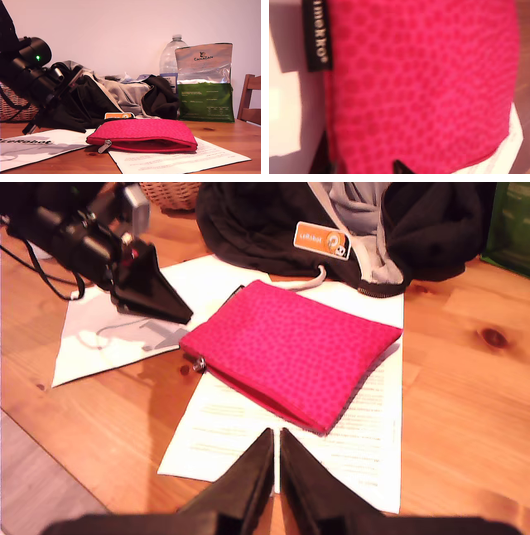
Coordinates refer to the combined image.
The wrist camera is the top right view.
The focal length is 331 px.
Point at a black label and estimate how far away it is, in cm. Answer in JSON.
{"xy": [315, 12], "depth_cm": 13.9}
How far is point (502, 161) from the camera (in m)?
0.33
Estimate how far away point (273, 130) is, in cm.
14.8
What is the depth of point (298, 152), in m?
0.16
